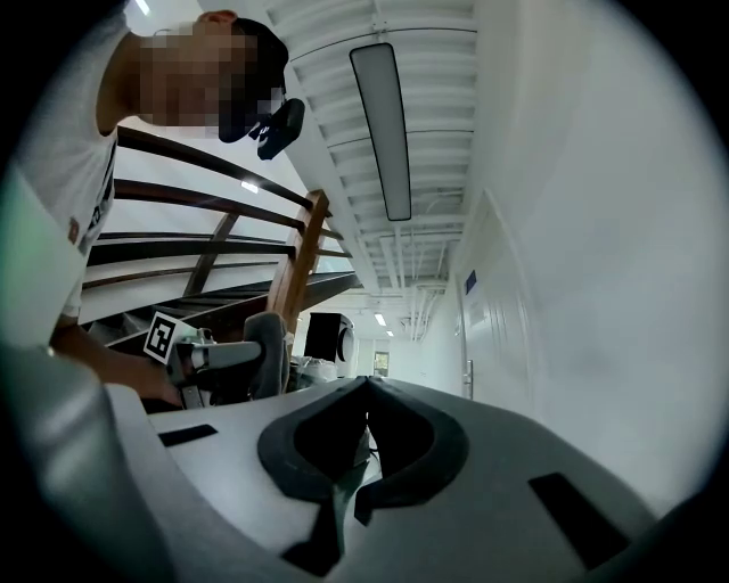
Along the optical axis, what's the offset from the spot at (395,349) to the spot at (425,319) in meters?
-0.78m.
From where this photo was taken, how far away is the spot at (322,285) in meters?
1.68m.
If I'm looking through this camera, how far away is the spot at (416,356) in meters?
4.61m.
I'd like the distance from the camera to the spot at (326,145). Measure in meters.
1.17m.
